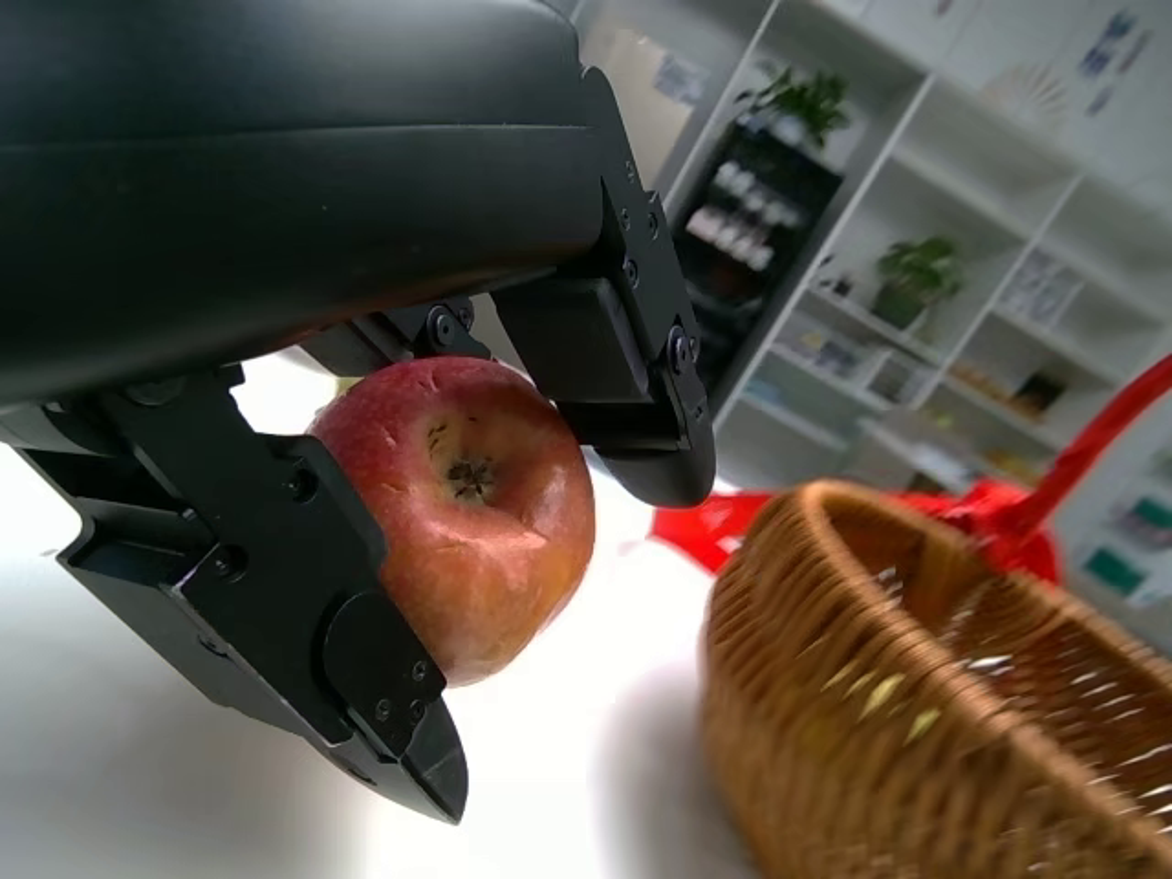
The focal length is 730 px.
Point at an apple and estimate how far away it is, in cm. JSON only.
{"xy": [458, 456], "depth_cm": 13.5}
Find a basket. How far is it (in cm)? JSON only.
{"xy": [925, 715], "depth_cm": 13.7}
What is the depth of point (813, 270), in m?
3.493
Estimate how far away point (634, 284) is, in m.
0.124
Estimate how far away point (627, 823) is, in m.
0.199
